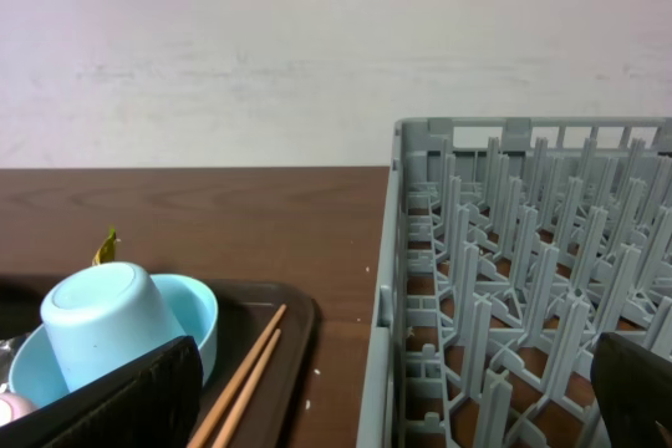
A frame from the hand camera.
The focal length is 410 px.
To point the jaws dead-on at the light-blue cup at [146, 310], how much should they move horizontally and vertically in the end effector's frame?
left: 14.9 cm, then down: 8.1 cm
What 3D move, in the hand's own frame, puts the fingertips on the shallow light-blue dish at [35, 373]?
left: 21.9 cm, then down: 11.8 cm, then forward: 11.4 cm
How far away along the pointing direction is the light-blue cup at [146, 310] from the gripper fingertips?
13.0 cm
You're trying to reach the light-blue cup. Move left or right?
left
